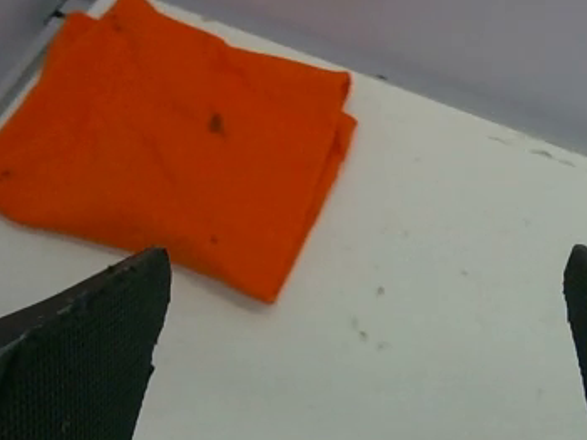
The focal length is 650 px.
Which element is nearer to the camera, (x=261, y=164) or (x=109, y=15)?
(x=261, y=164)

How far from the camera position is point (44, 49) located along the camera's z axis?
567 mm

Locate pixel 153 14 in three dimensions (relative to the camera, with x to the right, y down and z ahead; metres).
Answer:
(-0.112, -0.167, 0.543)

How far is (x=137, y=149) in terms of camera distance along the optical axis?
48.7 centimetres

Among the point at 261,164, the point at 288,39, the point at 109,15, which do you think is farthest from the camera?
the point at 288,39

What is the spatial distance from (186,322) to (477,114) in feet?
1.07

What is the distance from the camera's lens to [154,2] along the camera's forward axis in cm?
60.7

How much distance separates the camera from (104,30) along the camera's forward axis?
53.0 centimetres

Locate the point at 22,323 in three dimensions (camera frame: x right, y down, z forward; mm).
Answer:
(-41, 16, 108)

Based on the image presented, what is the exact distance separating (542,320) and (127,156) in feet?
1.08

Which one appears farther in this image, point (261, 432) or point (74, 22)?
point (74, 22)

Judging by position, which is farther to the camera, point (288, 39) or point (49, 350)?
point (288, 39)

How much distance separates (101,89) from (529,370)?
0.38 meters

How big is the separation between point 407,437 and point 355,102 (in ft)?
0.94

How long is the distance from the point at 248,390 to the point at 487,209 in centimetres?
24.3

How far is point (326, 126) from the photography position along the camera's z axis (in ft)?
1.70

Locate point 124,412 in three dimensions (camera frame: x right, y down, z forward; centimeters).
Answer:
(-3.2, 3.7, 13.4)

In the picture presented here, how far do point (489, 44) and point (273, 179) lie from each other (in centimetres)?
22.8

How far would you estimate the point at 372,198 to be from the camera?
523 mm

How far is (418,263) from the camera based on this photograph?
49.7 centimetres

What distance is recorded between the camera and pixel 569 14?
494mm

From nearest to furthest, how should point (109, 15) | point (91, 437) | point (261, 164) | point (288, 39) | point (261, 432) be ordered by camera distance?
point (91, 437) < point (261, 432) < point (261, 164) < point (109, 15) < point (288, 39)

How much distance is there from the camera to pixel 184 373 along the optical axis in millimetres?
436
